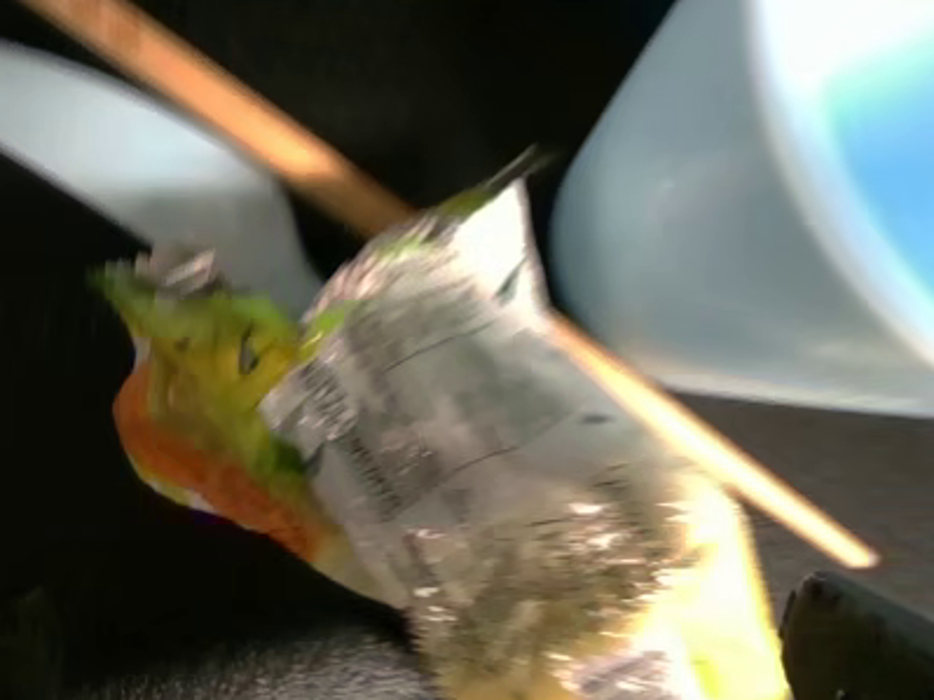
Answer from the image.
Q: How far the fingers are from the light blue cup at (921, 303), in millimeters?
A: 65 millimeters.
